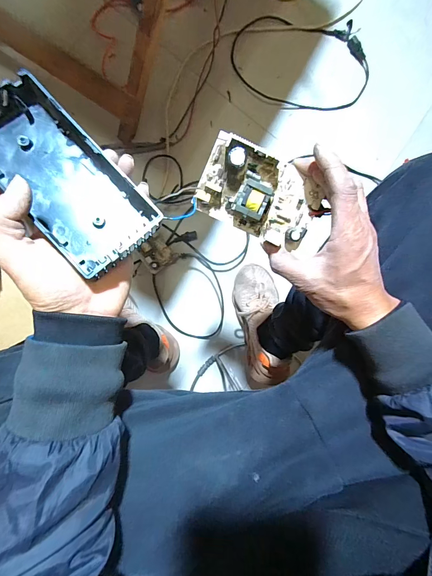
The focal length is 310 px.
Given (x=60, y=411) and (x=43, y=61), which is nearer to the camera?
(x=60, y=411)

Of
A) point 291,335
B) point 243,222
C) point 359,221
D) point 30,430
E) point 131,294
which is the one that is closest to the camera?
point 30,430

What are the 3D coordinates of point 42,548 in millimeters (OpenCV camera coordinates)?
(-125, 187, 224)

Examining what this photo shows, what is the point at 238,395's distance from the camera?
363 millimetres

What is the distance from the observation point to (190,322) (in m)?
0.79

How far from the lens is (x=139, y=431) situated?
325 mm

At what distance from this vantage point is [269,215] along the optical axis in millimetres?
330

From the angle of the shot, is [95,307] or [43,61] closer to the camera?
[95,307]

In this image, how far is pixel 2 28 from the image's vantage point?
2.041 ft

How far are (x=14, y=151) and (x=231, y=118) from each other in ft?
2.01

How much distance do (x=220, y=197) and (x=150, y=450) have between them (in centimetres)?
27.3

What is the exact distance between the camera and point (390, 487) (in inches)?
12.51

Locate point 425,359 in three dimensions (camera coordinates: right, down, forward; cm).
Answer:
(19.4, 6.6, 28.9)

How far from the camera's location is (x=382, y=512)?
11.90 inches

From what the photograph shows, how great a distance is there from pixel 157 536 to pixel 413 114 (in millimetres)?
1049

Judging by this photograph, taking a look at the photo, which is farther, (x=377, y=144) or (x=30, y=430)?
(x=377, y=144)

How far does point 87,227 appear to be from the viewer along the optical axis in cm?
28.0

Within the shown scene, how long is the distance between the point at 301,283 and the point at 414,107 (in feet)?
2.72

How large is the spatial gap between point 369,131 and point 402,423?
785 millimetres

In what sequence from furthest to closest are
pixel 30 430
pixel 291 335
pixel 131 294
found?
pixel 131 294 → pixel 291 335 → pixel 30 430

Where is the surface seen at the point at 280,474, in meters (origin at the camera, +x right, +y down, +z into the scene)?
(0.068, 0.197, 0.330)

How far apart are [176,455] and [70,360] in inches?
6.32

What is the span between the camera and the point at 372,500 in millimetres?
308
